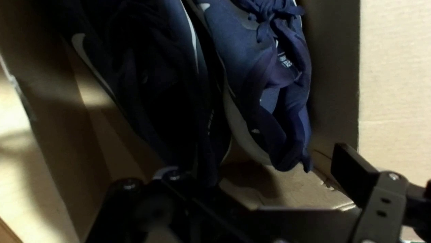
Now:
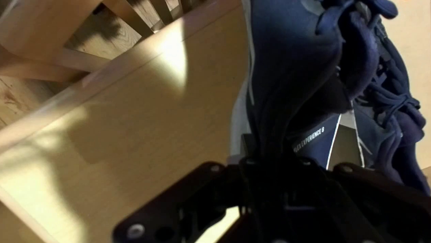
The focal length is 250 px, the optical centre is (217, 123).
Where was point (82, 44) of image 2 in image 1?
out of view
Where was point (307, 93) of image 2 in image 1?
moved
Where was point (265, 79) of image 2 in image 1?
moved
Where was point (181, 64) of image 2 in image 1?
out of view
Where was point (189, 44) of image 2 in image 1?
out of view
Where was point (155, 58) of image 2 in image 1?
out of view
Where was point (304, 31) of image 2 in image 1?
moved
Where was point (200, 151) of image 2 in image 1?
out of view
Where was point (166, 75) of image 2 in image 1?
out of view
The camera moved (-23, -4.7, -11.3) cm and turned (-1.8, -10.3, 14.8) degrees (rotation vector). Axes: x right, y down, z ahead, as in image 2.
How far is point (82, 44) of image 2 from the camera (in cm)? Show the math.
Match in image 1: out of view, so can't triangulate
Depth by eye ≈ 101.8 cm
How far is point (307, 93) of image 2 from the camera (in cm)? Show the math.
Match in image 1: it moved, so can't triangulate
Depth by eye ≈ 11.7 cm
